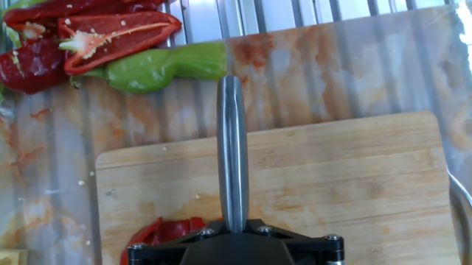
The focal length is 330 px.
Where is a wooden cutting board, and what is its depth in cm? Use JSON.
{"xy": [349, 180], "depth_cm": 32.0}
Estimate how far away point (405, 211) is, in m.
0.313
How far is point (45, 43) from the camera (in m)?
0.330
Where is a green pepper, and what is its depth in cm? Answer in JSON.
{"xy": [141, 73], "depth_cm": 33.2}
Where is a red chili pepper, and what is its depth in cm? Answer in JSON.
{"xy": [32, 65], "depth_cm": 32.6}
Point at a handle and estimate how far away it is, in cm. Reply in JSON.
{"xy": [233, 173], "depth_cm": 15.7}
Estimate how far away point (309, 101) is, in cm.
34.9
